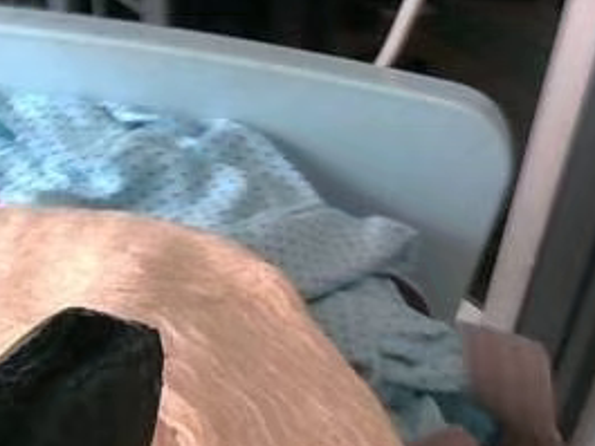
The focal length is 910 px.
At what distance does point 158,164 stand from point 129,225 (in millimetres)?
98

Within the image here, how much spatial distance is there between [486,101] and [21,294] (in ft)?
0.79

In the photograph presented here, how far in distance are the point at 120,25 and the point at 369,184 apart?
144 millimetres

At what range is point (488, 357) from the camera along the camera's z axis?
1.098 feet

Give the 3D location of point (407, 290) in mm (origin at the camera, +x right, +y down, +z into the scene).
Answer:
(49, 29, 397)

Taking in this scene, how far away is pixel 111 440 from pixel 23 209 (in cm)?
26.0

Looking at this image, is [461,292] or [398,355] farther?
[461,292]

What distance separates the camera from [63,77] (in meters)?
0.46

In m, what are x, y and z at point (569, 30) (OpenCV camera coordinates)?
(0.267, -0.189, 0.886)

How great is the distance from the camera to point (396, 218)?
1.484 ft

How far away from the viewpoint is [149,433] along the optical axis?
0.10 meters

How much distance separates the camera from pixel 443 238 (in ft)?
1.48

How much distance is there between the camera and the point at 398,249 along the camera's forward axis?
39.5 centimetres

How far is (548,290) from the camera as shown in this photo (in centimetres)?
85.0

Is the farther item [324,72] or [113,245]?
[324,72]

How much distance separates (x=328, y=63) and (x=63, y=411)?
0.38 m

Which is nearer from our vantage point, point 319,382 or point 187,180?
point 319,382

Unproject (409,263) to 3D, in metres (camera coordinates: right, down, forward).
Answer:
(0.051, 0.018, 0.405)

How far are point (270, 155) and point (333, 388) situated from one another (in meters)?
0.18

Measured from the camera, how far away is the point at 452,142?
435mm

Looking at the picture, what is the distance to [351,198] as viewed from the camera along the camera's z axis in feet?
1.49
